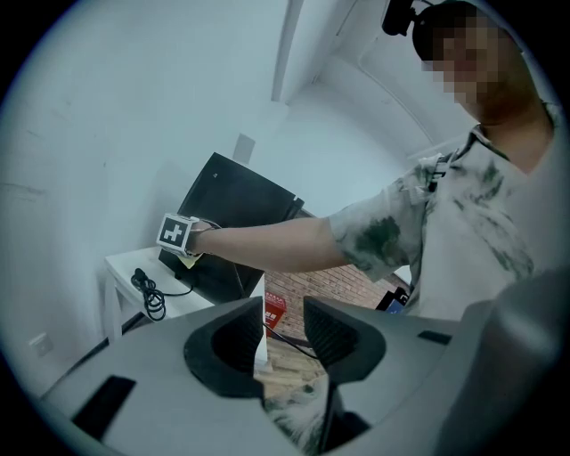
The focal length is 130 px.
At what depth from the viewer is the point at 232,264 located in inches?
16.96

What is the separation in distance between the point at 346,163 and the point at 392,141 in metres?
1.12

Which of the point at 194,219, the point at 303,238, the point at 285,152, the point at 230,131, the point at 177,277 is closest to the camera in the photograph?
the point at 303,238

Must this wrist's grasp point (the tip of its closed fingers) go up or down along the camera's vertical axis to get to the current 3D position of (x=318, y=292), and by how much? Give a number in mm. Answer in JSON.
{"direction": "down", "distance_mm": 690}

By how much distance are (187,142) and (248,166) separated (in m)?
0.65

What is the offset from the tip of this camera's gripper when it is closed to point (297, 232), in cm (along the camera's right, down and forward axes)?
(1.3, -4.8, 12.3)

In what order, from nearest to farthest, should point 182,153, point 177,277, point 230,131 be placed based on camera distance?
point 177,277 < point 182,153 < point 230,131

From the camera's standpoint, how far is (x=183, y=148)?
49.5 cm

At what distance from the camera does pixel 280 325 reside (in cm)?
137.6

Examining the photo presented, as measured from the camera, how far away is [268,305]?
1.16m

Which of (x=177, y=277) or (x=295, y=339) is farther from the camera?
(x=295, y=339)

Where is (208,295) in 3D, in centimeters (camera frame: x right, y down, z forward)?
(-27.4, 24.0, 41.8)

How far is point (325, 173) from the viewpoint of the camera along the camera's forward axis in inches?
49.56

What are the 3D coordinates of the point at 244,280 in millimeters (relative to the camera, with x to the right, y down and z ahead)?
(-139, 177, 436)

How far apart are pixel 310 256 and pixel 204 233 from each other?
228 millimetres

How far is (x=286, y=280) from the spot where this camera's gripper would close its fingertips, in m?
1.36

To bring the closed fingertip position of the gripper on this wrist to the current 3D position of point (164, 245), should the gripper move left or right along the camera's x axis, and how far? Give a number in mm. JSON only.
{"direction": "left", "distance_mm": 258}

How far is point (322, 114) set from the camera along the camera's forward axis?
125.9 centimetres

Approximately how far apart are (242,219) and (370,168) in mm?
1645

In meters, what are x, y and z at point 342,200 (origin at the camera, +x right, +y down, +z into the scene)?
(0.590, -0.287, 1.299)

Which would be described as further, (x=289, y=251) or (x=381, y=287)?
(x=381, y=287)

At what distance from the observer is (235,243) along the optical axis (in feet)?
0.82

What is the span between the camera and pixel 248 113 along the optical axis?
823mm

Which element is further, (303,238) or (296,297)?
(296,297)

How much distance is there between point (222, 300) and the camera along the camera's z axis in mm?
424

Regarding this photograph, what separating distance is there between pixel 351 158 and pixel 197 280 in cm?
171.2

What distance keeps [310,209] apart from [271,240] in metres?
1.06
